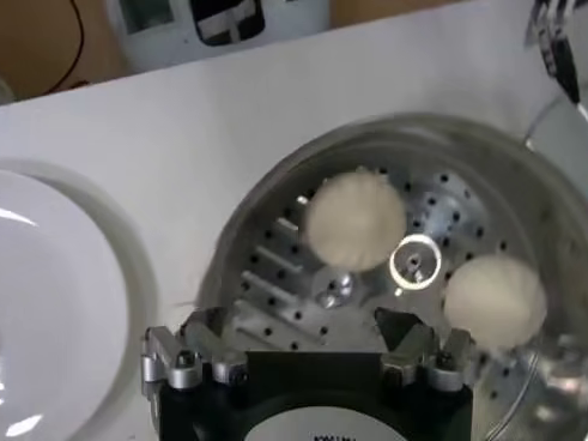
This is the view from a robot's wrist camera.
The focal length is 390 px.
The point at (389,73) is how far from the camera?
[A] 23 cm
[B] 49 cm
[B] 49 cm
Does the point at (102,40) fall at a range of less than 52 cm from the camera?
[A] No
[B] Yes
[A] No
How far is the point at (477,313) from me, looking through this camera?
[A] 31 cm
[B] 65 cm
[A] 31 cm
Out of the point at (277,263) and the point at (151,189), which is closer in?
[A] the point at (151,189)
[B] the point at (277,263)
[B] the point at (277,263)
